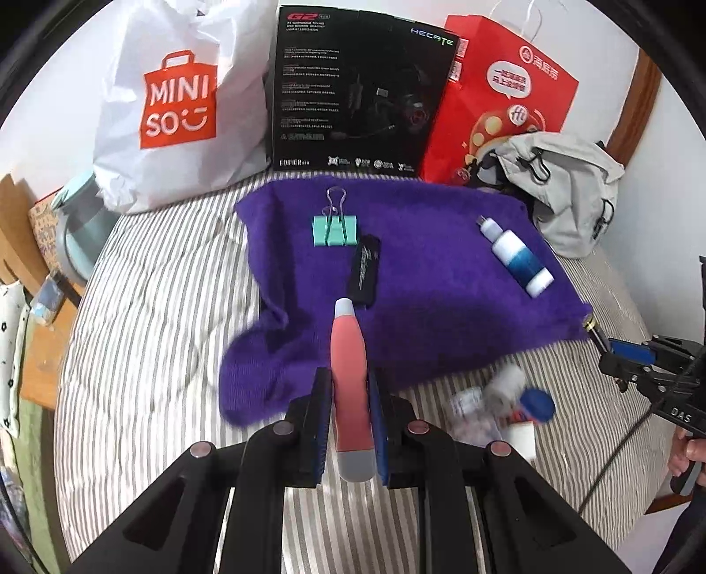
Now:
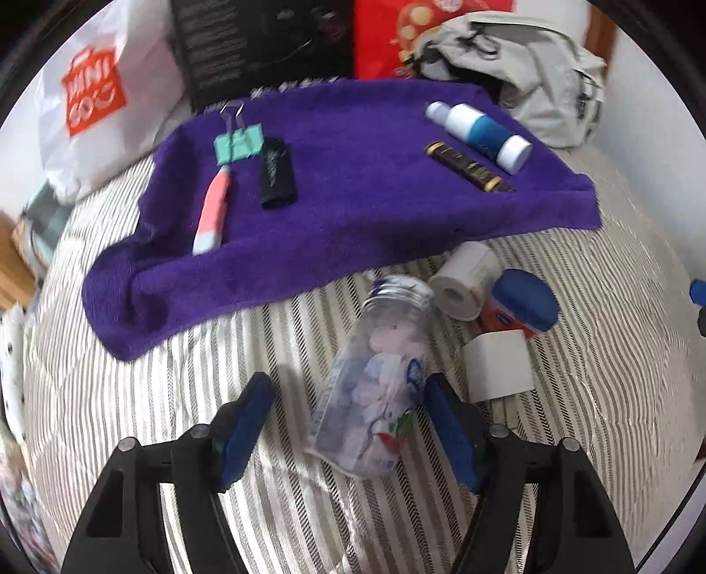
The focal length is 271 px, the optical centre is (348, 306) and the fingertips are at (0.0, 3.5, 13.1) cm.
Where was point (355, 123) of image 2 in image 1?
[425, 228]
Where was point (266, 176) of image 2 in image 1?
[357, 274]
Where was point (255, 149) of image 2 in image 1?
[348, 239]
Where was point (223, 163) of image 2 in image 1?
[319, 244]
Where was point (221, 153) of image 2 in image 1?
[318, 234]
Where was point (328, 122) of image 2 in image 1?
[403, 221]
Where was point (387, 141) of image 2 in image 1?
[451, 255]
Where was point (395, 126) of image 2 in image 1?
[455, 236]
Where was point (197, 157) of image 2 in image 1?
[286, 225]
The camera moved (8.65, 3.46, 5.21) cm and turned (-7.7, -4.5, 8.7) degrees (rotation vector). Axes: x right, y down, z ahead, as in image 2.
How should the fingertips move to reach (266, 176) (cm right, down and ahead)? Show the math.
In image 1: (357, 274)
Lens distortion: too large to triangulate
Estimated depth ≈ 16.6 cm
Right of the camera ≈ -5.7 cm
Down from the camera ≈ -9.0 cm
From the fingertips = (right, down, depth) − fingertips = (-5.7, -9.0, 16.6) − (0.0, 3.5, 13.1) = (-5.7, -12.5, 3.5) cm
Would closing now pinch that exact spot? no
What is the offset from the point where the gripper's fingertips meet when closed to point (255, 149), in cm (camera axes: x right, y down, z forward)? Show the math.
In image 1: (348, 239)
Lens distortion: too large to triangulate
Estimated depth ≈ 19.3 cm
Right of the camera ≈ -8.0 cm
Down from the camera ≈ -13.4 cm
From the fingertips = (right, down, depth) − fingertips = (-8.0, -13.4, 19.3) − (0.0, 3.5, 13.1) = (-8.0, -16.9, 6.2) cm
Would closing now pinch that exact spot? no
